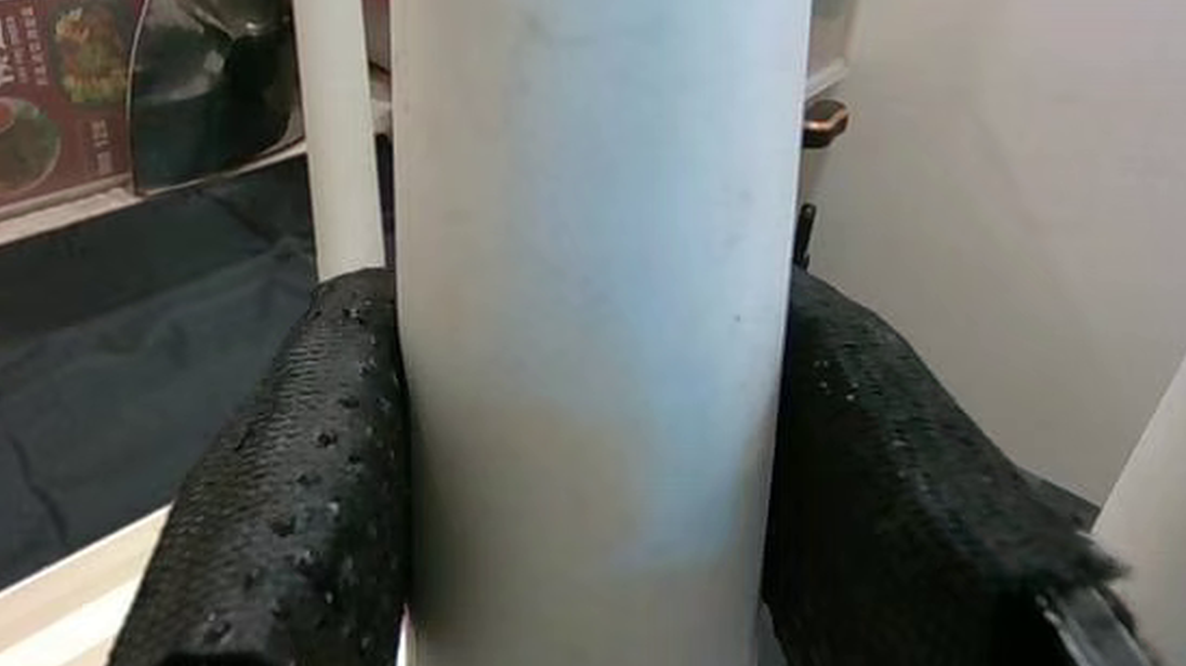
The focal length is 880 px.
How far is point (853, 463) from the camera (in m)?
0.07
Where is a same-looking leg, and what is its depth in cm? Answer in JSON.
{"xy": [607, 137], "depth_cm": 6.3}
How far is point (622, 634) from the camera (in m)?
0.07
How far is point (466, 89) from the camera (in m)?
0.07
